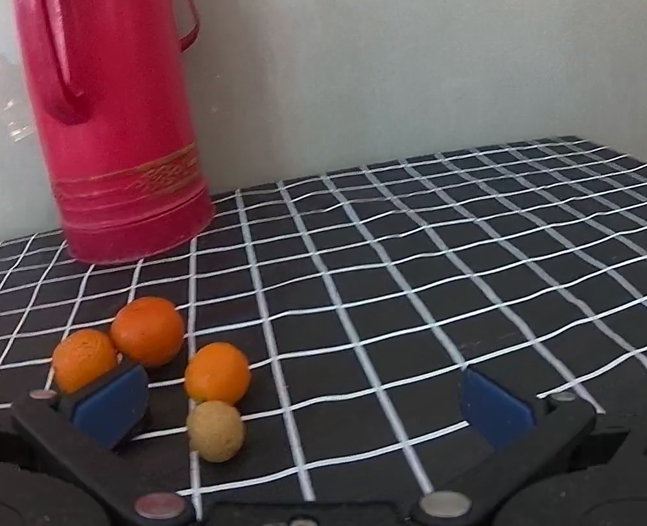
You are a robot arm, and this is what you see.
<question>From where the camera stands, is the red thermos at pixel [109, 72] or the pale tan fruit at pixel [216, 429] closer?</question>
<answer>The pale tan fruit</answer>
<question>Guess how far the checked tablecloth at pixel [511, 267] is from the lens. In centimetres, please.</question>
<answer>31.6 centimetres</answer>
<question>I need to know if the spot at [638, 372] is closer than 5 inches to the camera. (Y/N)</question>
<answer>N</answer>
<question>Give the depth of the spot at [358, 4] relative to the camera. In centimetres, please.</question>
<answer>47.6 centimetres</answer>
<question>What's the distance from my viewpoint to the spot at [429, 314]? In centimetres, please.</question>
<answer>28.2 centimetres</answer>
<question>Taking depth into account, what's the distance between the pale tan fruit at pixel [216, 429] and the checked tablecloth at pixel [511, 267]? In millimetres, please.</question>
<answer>225 millimetres</answer>
